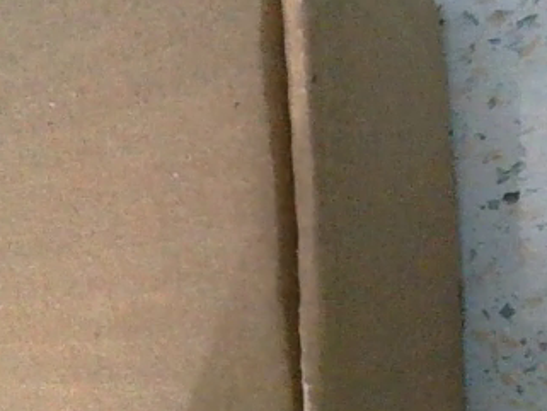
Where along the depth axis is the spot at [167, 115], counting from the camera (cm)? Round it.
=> 9
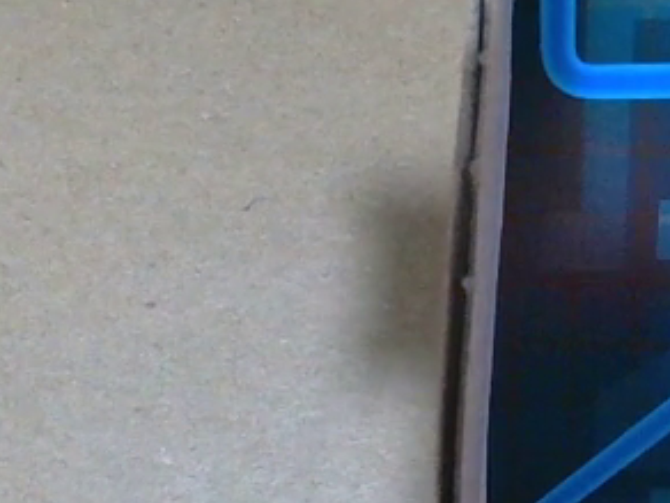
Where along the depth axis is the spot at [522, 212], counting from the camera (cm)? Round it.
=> 50
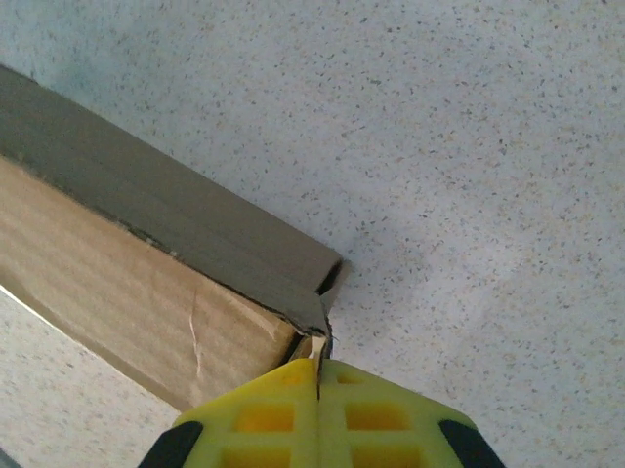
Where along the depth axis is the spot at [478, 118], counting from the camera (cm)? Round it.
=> 27
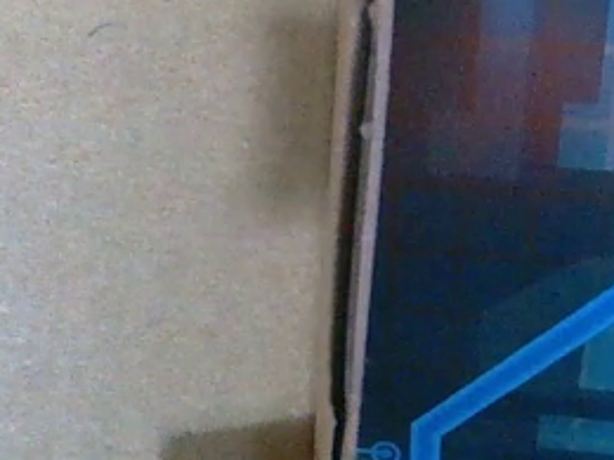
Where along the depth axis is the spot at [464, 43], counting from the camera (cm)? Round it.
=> 43
